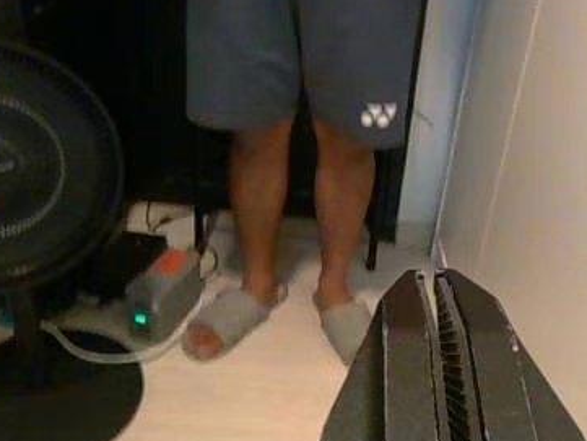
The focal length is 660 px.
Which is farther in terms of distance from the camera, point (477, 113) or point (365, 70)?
point (477, 113)

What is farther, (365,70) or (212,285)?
(212,285)

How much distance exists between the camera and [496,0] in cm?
115.9

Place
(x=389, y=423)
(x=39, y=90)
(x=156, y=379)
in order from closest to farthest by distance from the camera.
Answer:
(x=389, y=423) → (x=39, y=90) → (x=156, y=379)

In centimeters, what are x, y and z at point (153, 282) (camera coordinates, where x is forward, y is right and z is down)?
(127.5, -25.7, 11.6)

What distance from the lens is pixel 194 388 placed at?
1196 mm

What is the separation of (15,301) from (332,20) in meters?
0.64

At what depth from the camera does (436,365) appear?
0.269ft

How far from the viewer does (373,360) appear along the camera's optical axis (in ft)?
0.27

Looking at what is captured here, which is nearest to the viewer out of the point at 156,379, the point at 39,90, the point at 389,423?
the point at 389,423

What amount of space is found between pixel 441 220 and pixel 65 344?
836 millimetres

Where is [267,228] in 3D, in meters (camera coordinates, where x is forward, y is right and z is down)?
(1.260, -0.045, 0.016)

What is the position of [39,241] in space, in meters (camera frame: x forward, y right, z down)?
(0.955, -0.346, 0.029)

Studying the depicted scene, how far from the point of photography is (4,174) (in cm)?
93.1

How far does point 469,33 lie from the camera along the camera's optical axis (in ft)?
4.40

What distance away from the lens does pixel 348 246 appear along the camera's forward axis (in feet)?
4.20

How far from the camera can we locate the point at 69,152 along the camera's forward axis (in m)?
0.95

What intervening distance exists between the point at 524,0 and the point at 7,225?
828mm

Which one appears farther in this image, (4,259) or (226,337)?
(226,337)

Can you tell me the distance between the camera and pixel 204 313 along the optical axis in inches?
50.97

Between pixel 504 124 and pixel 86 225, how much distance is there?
0.67 m

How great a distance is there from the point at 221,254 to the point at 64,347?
41.1 cm

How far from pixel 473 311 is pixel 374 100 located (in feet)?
3.15
